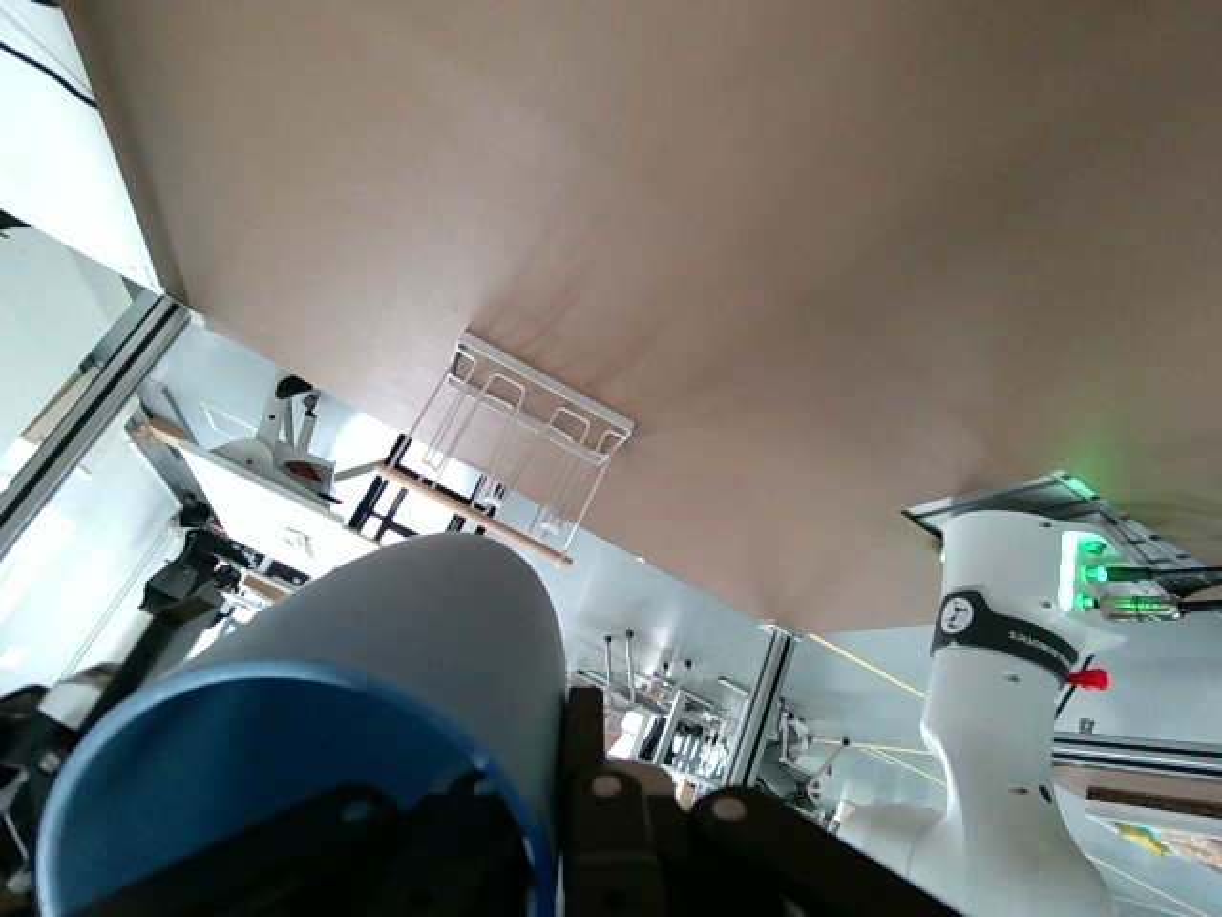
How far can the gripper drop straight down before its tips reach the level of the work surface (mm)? 392 mm
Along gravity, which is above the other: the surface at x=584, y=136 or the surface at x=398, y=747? the surface at x=398, y=747
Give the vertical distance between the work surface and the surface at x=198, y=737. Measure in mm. 422 mm
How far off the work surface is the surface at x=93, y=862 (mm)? 444 mm
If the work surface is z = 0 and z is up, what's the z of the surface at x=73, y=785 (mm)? 432 mm
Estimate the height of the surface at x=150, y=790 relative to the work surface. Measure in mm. 433 mm
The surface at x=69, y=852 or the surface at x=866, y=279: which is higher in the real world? the surface at x=69, y=852
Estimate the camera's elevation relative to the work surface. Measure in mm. 403 mm
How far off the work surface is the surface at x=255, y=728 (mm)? 417 mm
